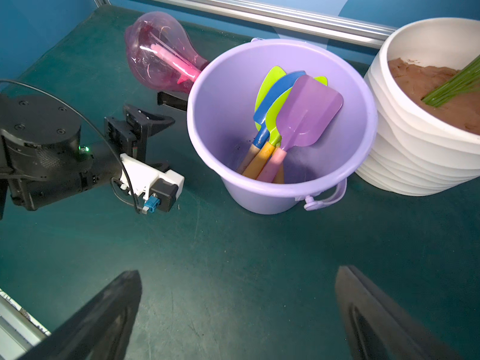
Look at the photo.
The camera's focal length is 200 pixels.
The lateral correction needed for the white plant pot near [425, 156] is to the right.
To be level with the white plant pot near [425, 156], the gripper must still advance seventeen centimetres.
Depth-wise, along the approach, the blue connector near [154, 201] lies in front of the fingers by seventeen centimetres.
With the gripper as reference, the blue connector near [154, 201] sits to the left.
